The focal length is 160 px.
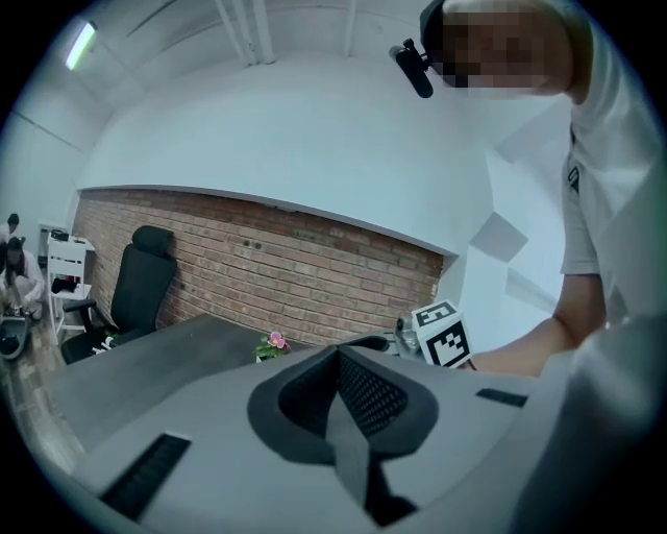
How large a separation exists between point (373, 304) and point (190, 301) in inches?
43.25

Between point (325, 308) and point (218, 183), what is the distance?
87.1 centimetres

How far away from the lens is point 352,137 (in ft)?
2.27

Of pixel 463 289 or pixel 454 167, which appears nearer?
pixel 463 289

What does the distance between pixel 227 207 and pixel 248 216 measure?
0.16 meters

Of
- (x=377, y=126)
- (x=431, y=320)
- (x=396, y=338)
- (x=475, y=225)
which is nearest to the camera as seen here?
(x=431, y=320)

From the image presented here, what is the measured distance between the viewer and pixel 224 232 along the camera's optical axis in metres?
0.78

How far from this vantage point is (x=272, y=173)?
2.186ft

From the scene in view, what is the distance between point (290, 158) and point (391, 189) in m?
0.52

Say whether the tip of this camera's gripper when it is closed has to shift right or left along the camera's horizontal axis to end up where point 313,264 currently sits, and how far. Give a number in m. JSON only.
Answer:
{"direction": "left", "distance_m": 0.115}

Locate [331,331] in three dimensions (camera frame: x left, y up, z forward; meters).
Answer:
(0.011, -0.342, 0.806)

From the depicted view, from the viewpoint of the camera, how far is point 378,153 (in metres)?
0.70

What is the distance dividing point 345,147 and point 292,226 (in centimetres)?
49.9

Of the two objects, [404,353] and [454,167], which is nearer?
[404,353]

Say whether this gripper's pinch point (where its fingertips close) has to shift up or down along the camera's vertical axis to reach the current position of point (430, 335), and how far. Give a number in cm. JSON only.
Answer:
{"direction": "down", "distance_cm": 3.1}

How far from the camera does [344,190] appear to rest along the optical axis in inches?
26.83

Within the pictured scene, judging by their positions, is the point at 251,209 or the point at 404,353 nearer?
the point at 404,353

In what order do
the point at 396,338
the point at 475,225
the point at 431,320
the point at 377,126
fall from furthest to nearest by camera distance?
the point at 377,126, the point at 475,225, the point at 396,338, the point at 431,320

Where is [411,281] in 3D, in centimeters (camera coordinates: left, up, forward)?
(-43.5, -7.8, 83.3)

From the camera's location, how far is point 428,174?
2.337 ft

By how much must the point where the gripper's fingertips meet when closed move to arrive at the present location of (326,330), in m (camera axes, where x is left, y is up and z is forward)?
(0.047, -0.282, 0.694)

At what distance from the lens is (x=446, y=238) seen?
2.324ft

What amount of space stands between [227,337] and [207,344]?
0.11m

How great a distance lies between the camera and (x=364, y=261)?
821 millimetres

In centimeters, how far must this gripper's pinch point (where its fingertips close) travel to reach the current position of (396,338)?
15.7

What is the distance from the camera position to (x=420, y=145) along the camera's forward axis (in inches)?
28.26

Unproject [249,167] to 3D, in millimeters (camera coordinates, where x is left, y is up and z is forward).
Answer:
(426, 505, 661)
